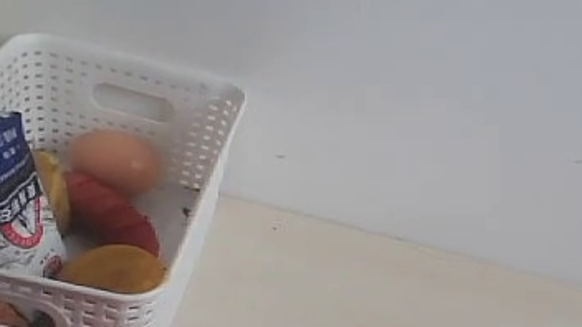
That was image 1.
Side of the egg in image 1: left.
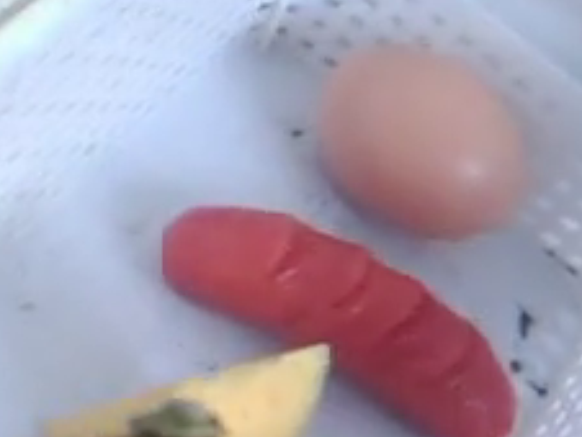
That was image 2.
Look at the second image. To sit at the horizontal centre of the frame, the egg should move left.
